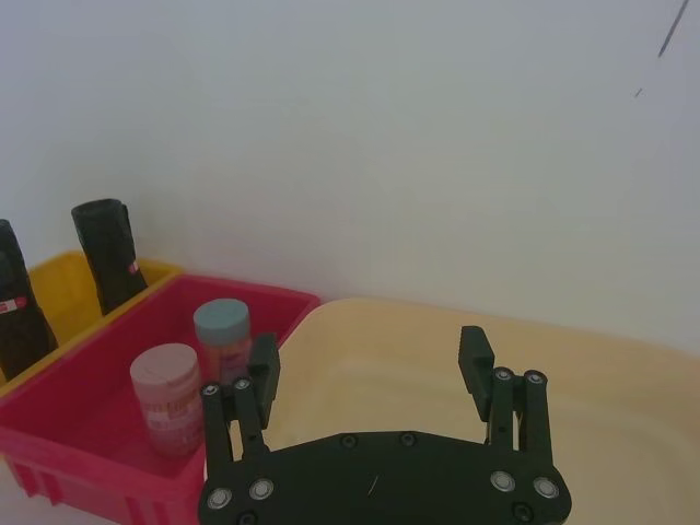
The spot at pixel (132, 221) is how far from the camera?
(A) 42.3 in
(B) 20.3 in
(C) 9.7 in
B
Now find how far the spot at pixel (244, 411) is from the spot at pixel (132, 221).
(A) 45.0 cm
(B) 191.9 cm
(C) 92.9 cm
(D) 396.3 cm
A
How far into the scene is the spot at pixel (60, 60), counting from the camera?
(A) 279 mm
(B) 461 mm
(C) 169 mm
B
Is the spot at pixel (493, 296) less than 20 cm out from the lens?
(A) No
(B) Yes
A
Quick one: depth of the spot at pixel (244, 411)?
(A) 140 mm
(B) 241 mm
A
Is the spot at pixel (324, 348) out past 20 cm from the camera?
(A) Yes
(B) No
A
